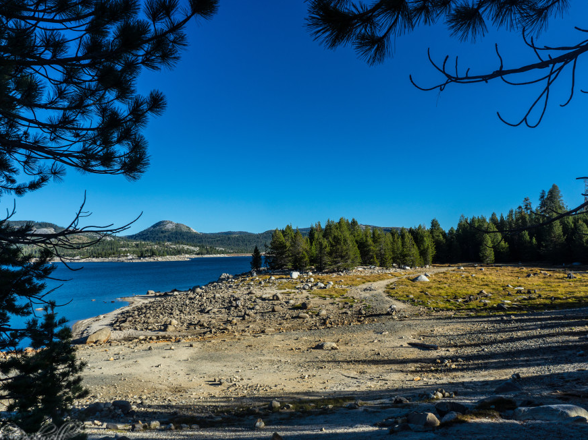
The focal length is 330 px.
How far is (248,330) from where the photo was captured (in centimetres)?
2044

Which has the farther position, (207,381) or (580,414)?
(207,381)

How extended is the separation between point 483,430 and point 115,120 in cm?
704

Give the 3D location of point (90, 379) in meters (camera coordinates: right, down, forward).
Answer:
(-7.32, 5.79, 12.29)

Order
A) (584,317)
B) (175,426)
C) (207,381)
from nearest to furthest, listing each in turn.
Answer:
(175,426)
(207,381)
(584,317)

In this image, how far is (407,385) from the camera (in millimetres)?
9457

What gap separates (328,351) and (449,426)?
9647mm

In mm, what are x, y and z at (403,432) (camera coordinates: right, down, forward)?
(1866, 3614, 5569)

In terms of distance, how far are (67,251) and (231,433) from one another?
4990mm

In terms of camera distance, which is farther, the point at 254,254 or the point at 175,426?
the point at 254,254

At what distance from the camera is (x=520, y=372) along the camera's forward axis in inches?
374

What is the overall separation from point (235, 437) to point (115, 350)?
13.4 meters

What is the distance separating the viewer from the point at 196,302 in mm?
30186

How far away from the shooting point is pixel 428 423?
5.60 m

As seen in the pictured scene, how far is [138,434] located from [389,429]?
5215 mm

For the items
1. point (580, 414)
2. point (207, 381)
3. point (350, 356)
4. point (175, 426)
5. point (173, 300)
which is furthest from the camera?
point (173, 300)

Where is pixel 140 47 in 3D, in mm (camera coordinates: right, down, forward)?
(-1879, -2117, 4114)

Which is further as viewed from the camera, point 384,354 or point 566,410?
point 384,354

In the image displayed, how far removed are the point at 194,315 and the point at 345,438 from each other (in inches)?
845

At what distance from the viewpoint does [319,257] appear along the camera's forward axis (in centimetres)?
5229

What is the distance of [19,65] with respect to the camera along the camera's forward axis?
145 inches

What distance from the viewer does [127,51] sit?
13.4 ft

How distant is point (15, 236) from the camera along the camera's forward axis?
11.1 feet
